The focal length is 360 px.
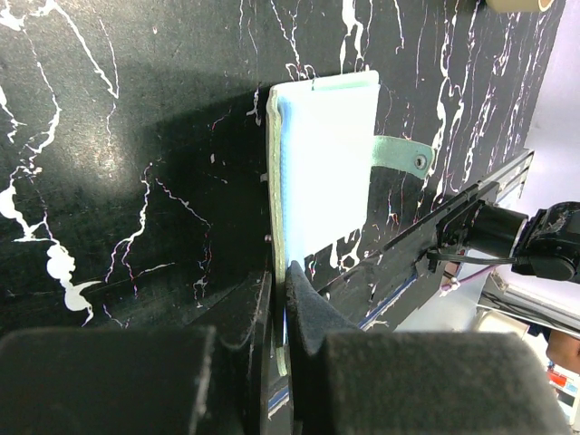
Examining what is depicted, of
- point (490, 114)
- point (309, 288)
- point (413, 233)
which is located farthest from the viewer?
point (490, 114)

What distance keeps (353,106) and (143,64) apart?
119mm

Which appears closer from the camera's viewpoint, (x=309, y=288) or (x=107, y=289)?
(x=309, y=288)

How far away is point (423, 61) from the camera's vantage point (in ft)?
0.854

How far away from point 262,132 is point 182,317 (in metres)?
0.096

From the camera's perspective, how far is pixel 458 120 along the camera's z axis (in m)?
0.347

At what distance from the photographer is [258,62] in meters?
0.156

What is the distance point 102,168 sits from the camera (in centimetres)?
12.3

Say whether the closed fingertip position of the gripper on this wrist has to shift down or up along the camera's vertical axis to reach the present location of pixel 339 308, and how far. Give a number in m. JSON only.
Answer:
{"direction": "down", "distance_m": 0.053}

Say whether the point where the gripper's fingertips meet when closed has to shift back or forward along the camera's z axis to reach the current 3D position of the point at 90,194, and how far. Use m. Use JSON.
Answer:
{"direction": "back", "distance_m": 0.027}

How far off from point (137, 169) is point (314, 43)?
108 millimetres

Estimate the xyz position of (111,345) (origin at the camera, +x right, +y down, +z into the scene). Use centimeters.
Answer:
(-1.6, 1.2, 3.3)

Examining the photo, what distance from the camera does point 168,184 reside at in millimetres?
143

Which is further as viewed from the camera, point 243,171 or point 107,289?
point 243,171

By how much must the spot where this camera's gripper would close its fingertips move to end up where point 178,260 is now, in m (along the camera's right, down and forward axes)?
(-0.045, -0.001, 0.009)

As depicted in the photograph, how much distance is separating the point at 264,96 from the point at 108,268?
100 millimetres

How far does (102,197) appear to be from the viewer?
12.6 cm

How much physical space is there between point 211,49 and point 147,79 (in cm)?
3.0

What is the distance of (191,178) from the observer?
5.89 inches

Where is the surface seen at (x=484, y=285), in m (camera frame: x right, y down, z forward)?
(0.414, 0.134, 0.727)

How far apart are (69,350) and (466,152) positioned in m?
0.432

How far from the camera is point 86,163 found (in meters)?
0.118

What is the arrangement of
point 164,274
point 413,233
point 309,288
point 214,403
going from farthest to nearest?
1. point 413,233
2. point 164,274
3. point 309,288
4. point 214,403

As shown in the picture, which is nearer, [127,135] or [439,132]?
[127,135]

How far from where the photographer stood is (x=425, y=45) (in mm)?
255

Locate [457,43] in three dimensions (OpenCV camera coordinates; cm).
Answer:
(14.4, -14.7, 29.2)

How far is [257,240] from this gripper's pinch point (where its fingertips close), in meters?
0.045
